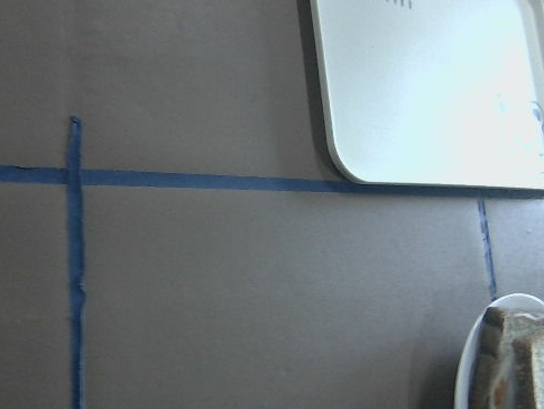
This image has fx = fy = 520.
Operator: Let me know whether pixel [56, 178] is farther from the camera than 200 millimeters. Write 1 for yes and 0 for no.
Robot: 1
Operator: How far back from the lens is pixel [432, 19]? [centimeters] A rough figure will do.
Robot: Around 53 centimeters.
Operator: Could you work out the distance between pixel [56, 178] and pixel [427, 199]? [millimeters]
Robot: Around 314 millimeters.
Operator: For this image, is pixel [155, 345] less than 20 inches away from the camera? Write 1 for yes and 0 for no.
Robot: 1
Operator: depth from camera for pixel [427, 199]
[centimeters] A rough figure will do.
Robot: Around 47 centimeters.
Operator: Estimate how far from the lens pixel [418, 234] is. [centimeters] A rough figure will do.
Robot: Around 46 centimeters.
